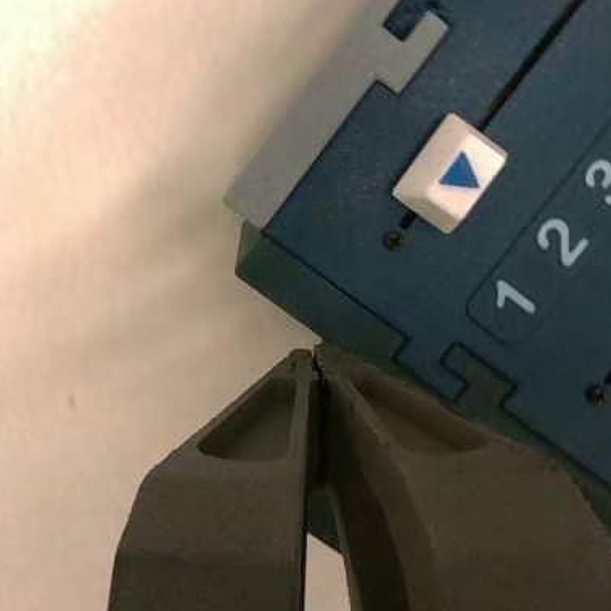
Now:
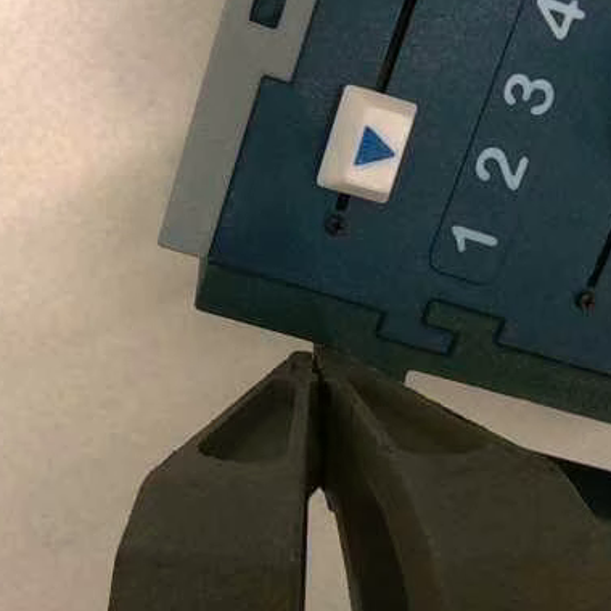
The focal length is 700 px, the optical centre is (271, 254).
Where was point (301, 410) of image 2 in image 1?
on the gripper
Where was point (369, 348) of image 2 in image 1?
moved
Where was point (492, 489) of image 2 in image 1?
on the gripper
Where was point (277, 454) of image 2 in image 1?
on the gripper
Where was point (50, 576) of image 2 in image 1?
out of view
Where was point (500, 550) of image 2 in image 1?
on the gripper
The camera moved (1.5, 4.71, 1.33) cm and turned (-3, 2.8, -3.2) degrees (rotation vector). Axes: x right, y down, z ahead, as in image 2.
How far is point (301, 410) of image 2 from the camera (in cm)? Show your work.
In image 1: it moves with the camera, so can't triangulate
Estimated depth ≈ 10.6 cm
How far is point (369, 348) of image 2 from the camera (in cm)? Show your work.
In image 1: it moved, so can't triangulate
Estimated depth ≈ 14.2 cm
